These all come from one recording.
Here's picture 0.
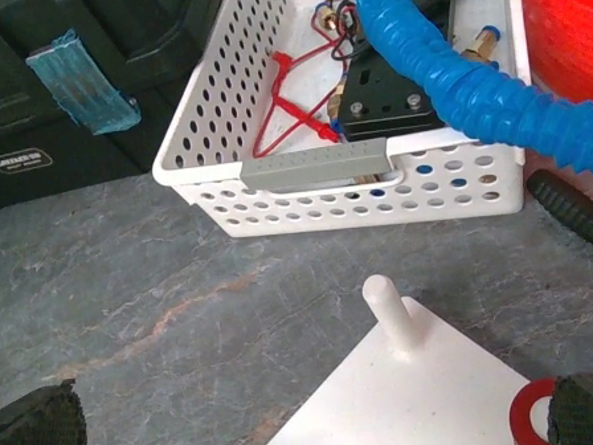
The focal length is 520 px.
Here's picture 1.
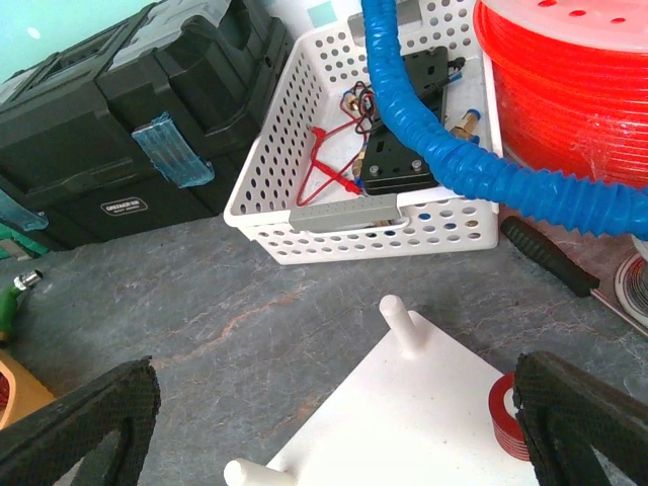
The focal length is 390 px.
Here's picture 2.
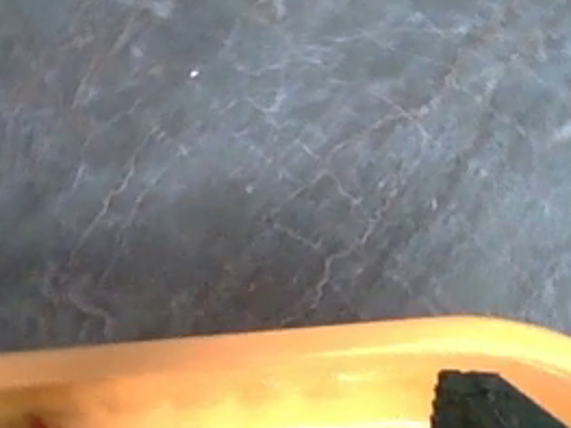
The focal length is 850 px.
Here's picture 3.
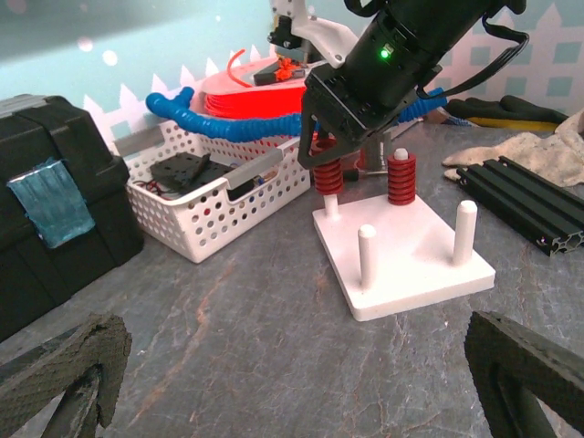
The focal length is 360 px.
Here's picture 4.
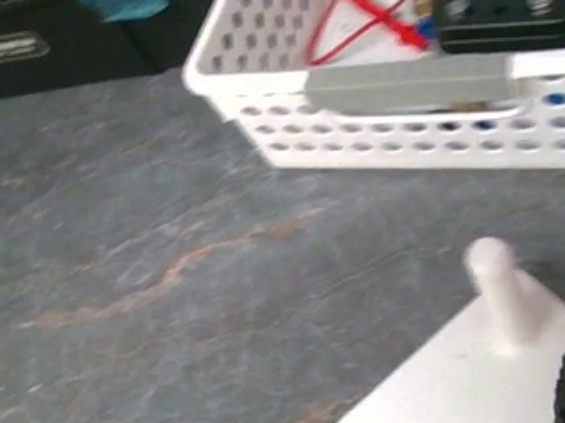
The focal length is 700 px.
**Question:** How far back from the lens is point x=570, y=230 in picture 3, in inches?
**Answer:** 12.0

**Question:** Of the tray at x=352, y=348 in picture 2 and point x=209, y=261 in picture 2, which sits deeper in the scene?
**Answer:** point x=209, y=261 in picture 2

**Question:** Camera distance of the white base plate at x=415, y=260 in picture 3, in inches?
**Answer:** 12.5

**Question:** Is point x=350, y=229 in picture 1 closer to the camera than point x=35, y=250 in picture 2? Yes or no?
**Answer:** no

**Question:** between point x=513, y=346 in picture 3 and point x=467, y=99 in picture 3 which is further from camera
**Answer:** point x=467, y=99 in picture 3

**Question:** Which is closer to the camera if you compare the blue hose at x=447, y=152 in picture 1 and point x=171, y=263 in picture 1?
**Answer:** blue hose at x=447, y=152 in picture 1

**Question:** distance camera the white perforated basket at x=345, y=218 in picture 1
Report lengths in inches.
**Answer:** 10.4

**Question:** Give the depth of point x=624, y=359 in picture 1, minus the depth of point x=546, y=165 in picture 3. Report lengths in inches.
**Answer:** -7.4

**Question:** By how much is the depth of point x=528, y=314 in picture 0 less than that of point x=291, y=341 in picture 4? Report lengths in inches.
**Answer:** 2.4

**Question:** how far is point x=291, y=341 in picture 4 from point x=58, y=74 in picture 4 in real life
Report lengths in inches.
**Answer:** 10.5

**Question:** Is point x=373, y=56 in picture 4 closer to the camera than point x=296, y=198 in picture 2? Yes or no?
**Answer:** no

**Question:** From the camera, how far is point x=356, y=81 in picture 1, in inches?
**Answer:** 19.3

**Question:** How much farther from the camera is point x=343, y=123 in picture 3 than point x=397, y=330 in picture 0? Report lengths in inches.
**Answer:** 1.5

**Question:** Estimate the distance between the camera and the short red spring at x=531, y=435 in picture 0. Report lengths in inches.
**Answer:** 6.6

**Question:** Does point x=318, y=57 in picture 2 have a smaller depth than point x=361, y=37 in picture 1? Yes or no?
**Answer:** yes

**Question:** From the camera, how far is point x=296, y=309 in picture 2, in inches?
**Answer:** 8.6

